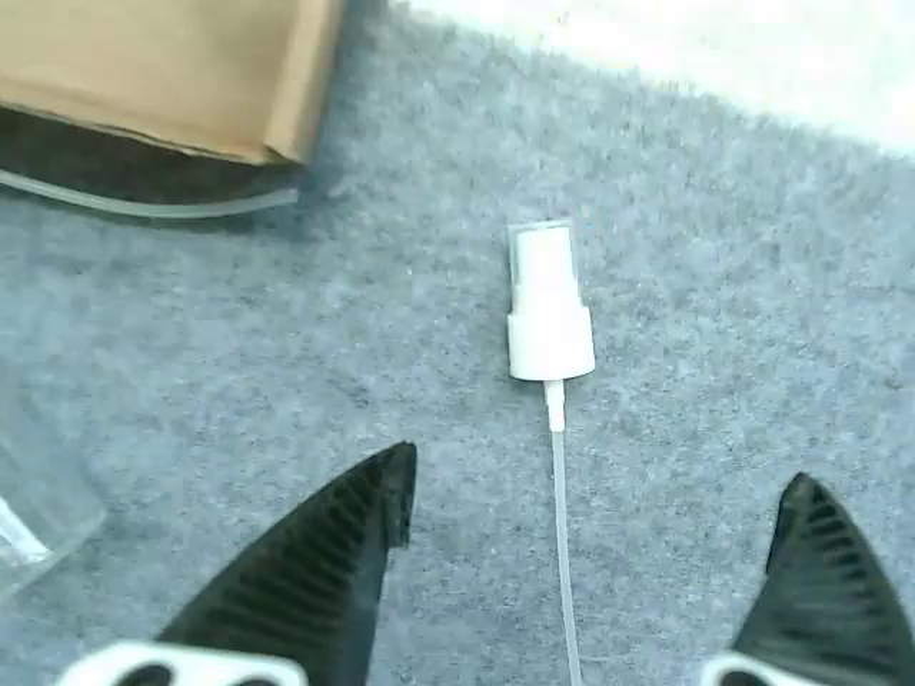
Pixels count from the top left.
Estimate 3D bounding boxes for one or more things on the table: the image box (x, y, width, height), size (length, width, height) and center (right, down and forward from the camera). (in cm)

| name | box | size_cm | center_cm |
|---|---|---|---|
| white spray pump nozzle | [508, 222, 87, 160] | [4.1, 2.1, 2.1] | [2.4, -1.2, 17.4] |

